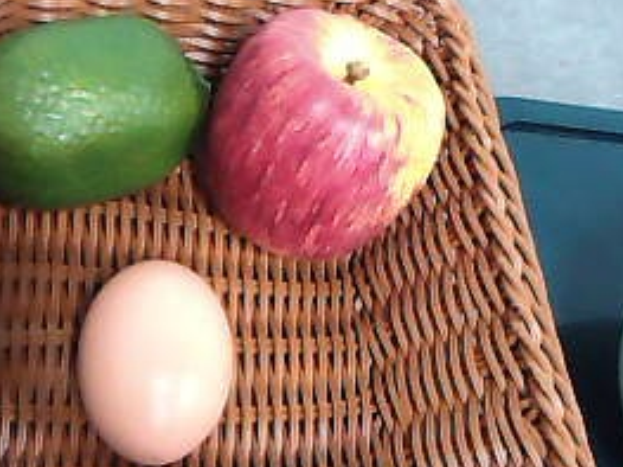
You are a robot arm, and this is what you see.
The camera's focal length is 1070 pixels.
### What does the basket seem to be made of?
It seems to be made of woven wicker or a similar material.

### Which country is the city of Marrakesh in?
Morocco

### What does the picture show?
The picture shows a green fruit, a red and yellow apple and an egg in a woven basket.

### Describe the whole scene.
A brown woven basket holds a green lime-like fruit, a red and yellow apple, and a pale pinkish-brown egg. To the right of the basket is part of a dark teal object on a light grey surface.

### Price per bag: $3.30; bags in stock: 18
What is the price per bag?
$3.30

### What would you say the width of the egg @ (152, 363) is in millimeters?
44mm

